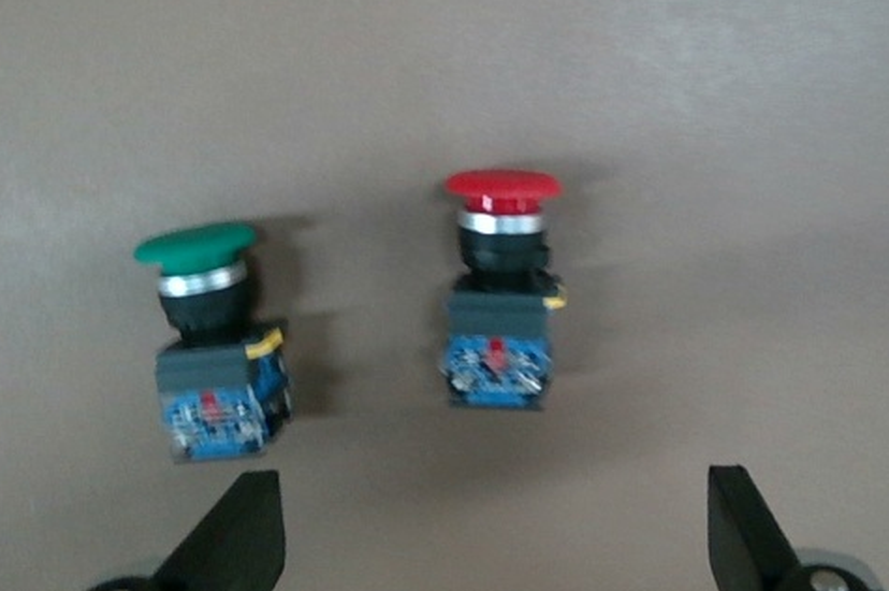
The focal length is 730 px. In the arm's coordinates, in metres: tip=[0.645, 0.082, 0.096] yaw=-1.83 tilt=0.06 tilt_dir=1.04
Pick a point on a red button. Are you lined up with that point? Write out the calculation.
Red button: at (500, 309)
Spot straight below the gripper: (522, 371)
Offset right in the picture ≈ -0.007 m
Offset up in the picture ≈ 0.022 m
Picture right, in the arm's axes = (cos(yaw), sin(yaw)) = (cos(-1.83), sin(-1.83)) = (-0.256, -0.967)
Picture up, in the arm's axes = (-sin(yaw), cos(yaw)) = (0.967, -0.256)
Move = offset right * picture right + offset up * picture up = -0.007 * (-0.256, -0.967) + 0.022 * (0.967, -0.256) = (0.023, 0.001) m
New position = tip + move = (0.645, 0.082) + (0.023, 0.001) = (0.668, 0.083) m
Length of the move = sqrt(0.023^2 + 0.001^2) = 0.023 m
Lined up (within 0.02 m)? 0.023 >= 0.02, so no
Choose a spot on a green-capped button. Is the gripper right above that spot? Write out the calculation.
Green-capped button: at (214, 346)
Spot straight below the gripper: (522, 371)
Offset right in the picture ≈ -0.107 m
Offset up in the picture ≈ 0.009 m
Picture right, in the arm's axes = (cos(yaw), sin(yaw)) = (cos(-1.83), sin(-1.83)) = (-0.256, -0.967)
Picture up, in the arm's axes = (-sin(yaw), cos(yaw)) = (0.967, -0.256)
Move = offset right * picture right + offset up * picture up = -0.107 * (-0.256, -0.967) + 0.009 * (0.967, -0.256) = (0.036, 0.101) m
New position = tip + move = (0.645, 0.082) + (0.036, 0.101) = (0.681, 0.183) m
Length of the move = sqrt(0.036^2 + 0.101^2) = 0.107 m
Lined up (within 0.02 m)? 0.107 >= 0.02, so no
